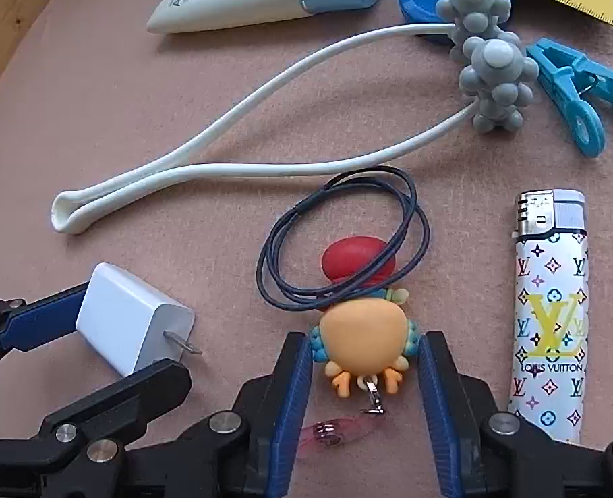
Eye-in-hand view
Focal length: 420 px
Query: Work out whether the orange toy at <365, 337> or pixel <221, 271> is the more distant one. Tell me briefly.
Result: The more distant is pixel <221, 271>.
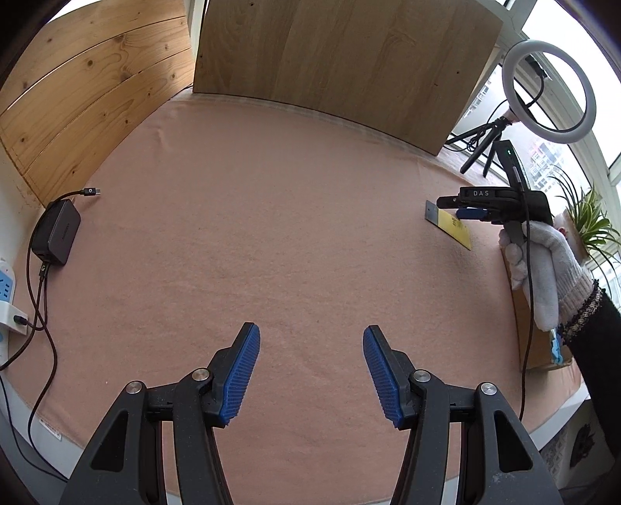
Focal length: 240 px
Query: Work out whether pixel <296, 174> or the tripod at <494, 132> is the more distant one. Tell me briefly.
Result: The more distant is the tripod at <494, 132>.
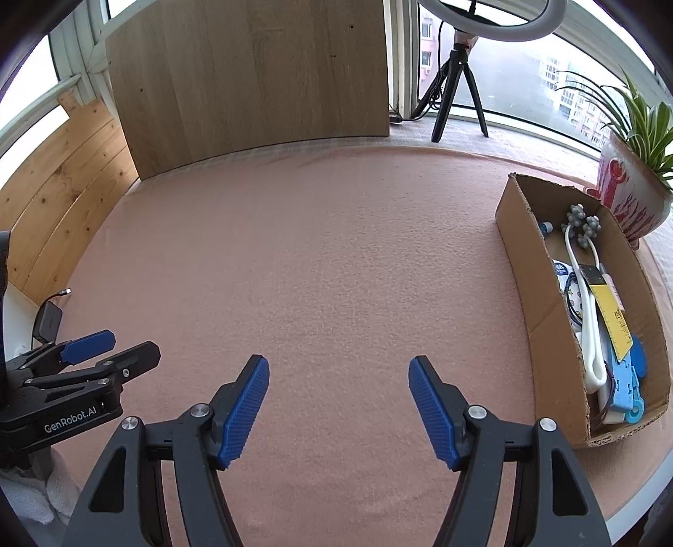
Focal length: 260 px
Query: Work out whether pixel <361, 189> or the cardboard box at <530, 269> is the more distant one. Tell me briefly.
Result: The more distant is pixel <361, 189>.
